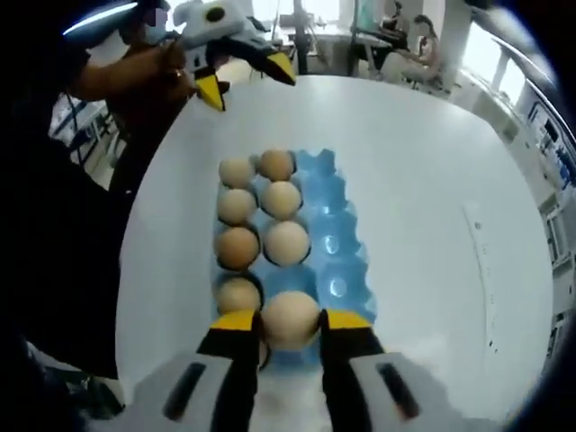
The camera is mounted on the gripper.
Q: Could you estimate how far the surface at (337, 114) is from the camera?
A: roughly 0.313 metres
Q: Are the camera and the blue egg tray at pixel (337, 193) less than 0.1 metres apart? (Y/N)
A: N
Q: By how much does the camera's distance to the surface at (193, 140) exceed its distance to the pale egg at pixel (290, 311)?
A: roughly 0.208 metres
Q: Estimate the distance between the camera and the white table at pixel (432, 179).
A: roughly 0.238 metres
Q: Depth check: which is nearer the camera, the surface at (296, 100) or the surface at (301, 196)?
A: the surface at (301, 196)
